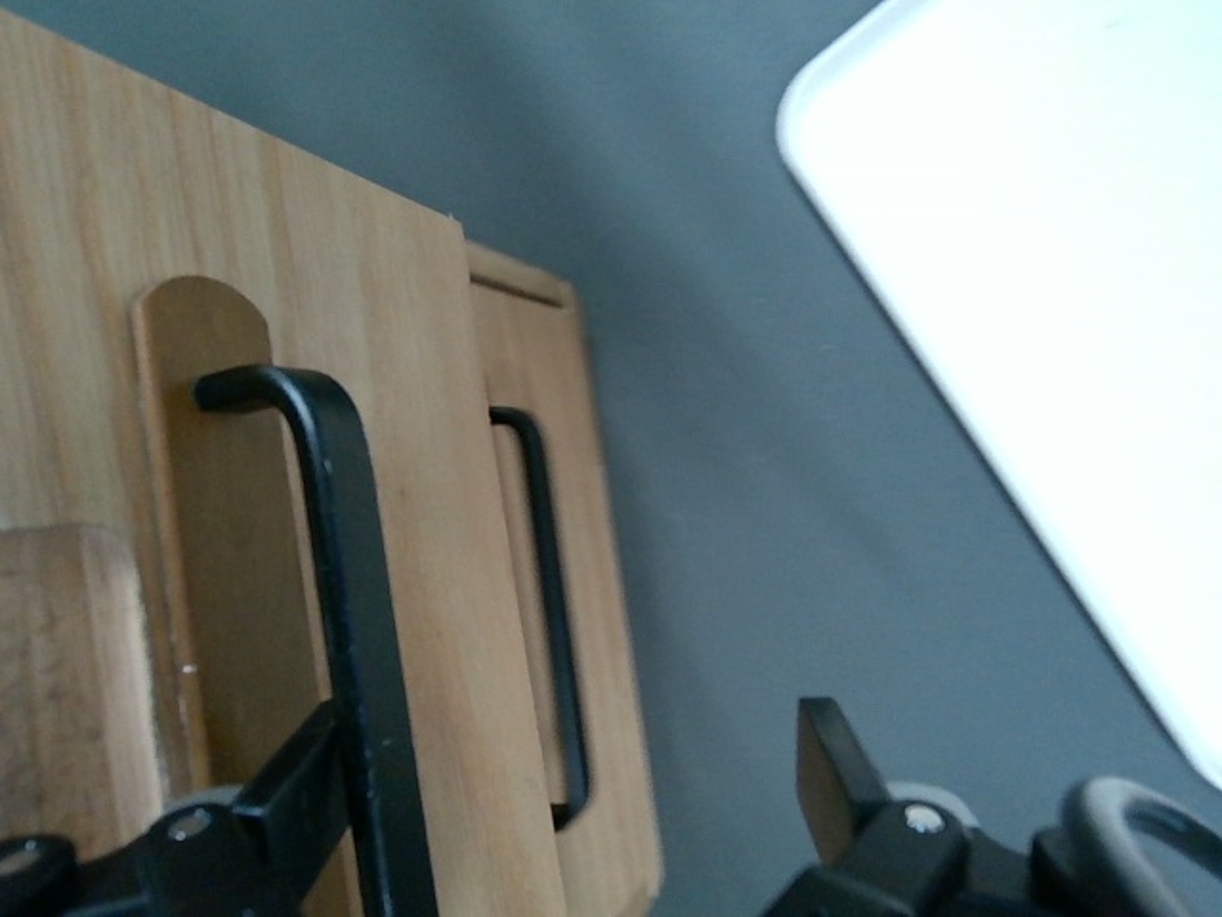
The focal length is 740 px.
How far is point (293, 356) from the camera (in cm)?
19.2
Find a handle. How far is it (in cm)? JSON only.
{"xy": [520, 421], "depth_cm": 29.5}
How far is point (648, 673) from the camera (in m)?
0.418
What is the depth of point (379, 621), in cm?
13.3
